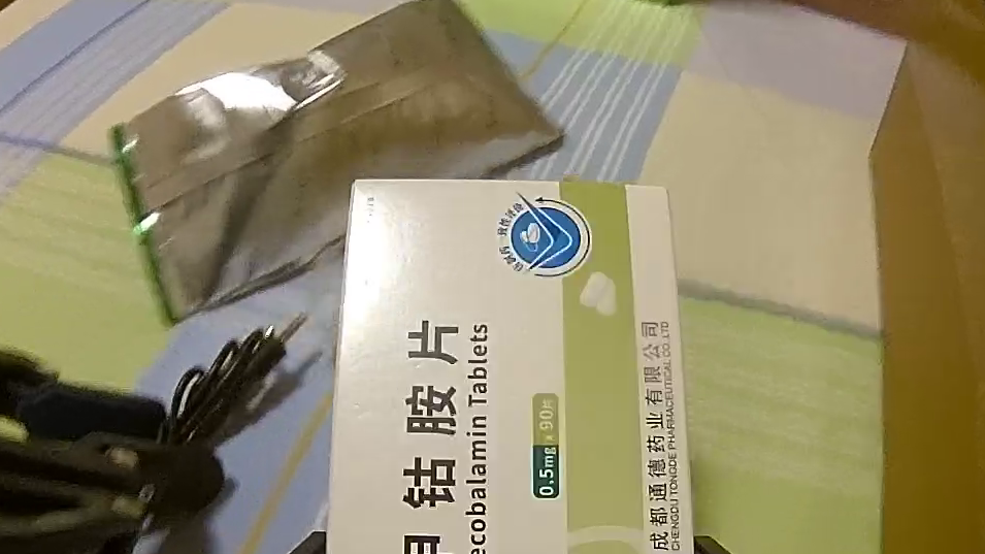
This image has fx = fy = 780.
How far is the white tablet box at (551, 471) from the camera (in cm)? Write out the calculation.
Actual span ≈ 6.2 cm
Endpoints: (331, 471), (690, 471)
Apparent span = 690 - 331 = 359 px
Distance from the camera = focal length · actual span / apparent span = 780 · 6.2 / 359 = 13.5 cm
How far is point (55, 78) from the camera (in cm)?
38.7
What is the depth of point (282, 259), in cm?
28.5
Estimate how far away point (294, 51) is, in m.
0.401
